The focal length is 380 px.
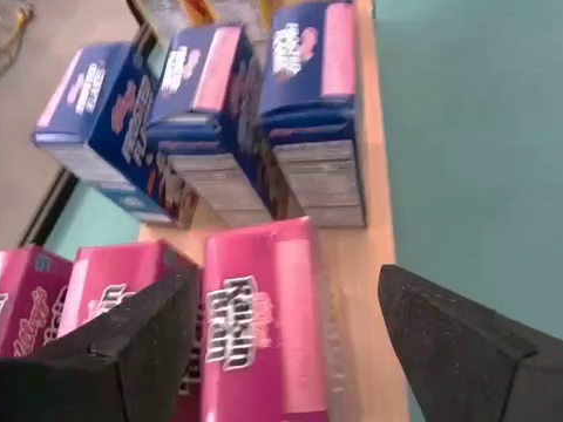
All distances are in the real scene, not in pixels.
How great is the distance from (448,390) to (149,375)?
2.31 inches

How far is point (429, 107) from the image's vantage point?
13.37 inches

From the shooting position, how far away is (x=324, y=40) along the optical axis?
6.81 inches

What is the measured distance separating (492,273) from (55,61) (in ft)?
8.133

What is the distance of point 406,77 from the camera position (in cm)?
35.9

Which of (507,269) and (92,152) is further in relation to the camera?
(507,269)

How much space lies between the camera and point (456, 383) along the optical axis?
7.4 cm

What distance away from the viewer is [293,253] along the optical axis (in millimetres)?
133

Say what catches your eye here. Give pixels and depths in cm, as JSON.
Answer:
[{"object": "pink boxes", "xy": [258, 317], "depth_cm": 12.5}]

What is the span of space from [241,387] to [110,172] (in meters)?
0.155

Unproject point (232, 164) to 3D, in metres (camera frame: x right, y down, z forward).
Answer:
(-0.026, -0.024, 0.198)

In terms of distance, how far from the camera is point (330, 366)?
0.411ft

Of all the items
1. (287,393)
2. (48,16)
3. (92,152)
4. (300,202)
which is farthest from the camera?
(48,16)

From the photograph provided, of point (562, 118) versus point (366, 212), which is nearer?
point (366, 212)

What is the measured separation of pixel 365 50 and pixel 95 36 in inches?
89.09

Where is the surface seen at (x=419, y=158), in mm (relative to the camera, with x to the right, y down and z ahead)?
(113, -43, 321)

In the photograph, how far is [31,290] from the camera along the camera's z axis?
0.165 metres

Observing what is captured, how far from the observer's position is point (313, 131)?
0.171 m
